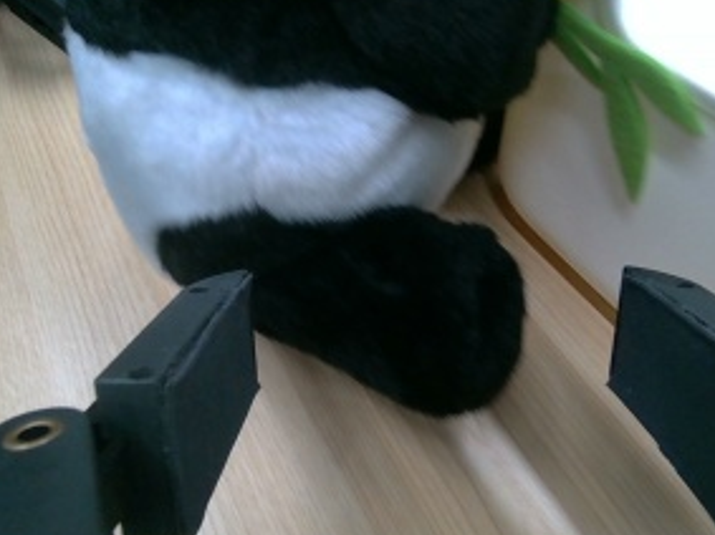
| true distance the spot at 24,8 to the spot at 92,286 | 14.2 cm. |
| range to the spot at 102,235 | 20.1 cm. |
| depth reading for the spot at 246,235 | 13.1 cm. |
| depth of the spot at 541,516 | 14.1 cm. |
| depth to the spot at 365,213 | 12.7 cm. |
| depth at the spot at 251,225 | 12.9 cm. |
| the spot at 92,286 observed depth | 18.7 cm. |
